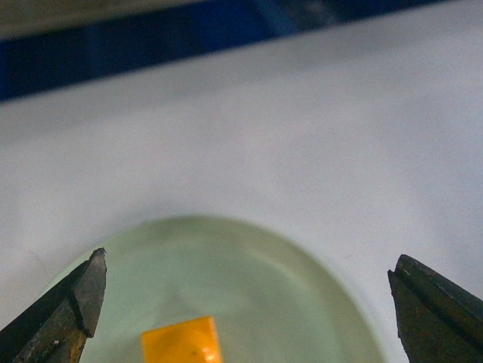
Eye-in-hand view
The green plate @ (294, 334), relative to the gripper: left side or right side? Right, I think.
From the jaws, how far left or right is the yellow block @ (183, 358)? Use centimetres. 2.1 cm to the left, approximately.
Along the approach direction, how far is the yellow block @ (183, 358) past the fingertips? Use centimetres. Looks like 0.6 cm.
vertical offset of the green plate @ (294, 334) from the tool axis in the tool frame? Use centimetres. The gripper should go 8.4 cm down.
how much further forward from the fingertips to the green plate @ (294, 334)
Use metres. 0.043 m from the fingertips.
